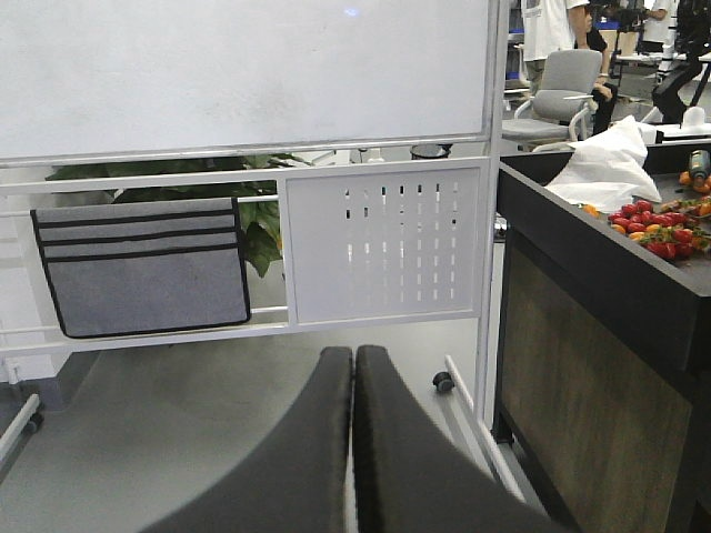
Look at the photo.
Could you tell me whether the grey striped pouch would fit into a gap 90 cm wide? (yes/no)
Yes

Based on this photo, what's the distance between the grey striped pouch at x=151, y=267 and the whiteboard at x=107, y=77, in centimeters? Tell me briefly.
Roughly 38.2 cm in a straight line.

